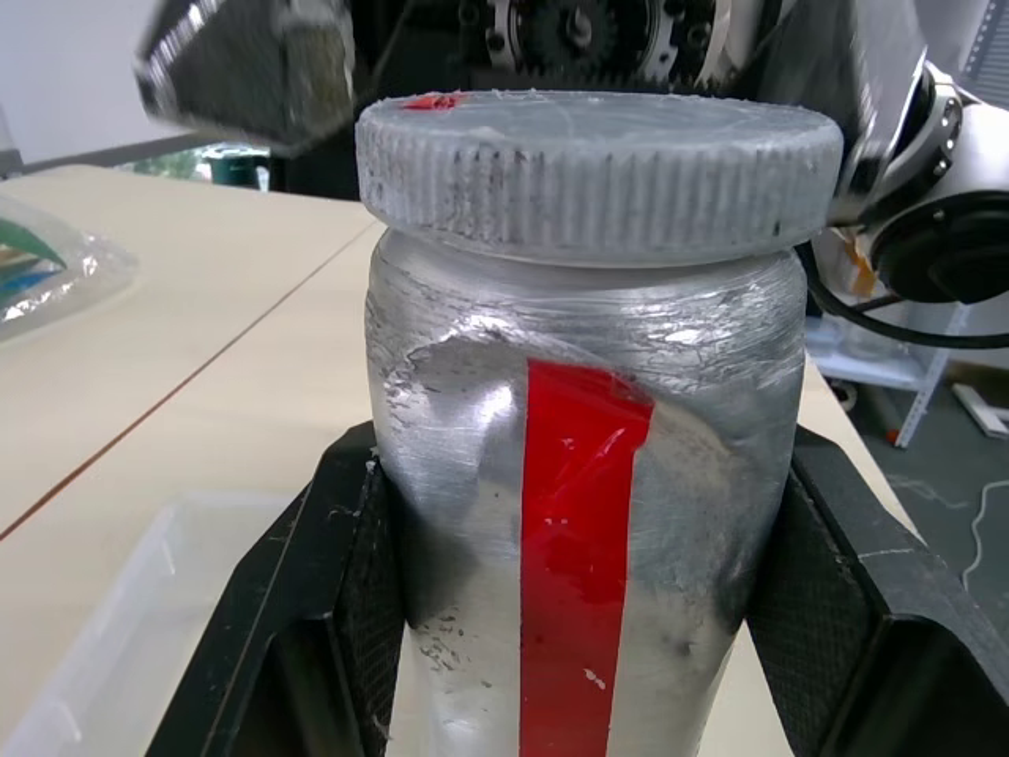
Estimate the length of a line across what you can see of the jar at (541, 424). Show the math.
Actual size ≈ 4.5 cm
Endpoints: (376, 424), (793, 424)
Apparent size = 793 - 376 = 417 px
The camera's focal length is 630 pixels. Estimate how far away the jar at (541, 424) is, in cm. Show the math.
Distance from the camera = focal length × actual size / apparent size = 630 × 4.5 / 417 = 6.8 cm
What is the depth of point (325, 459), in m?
0.075
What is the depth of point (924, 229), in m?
0.251
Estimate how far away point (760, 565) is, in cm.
7.3
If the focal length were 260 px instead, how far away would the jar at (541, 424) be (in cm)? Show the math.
Distance from the camera = focal length × actual size / apparent size = 260 × 4.5 / 417 = 2.8 cm
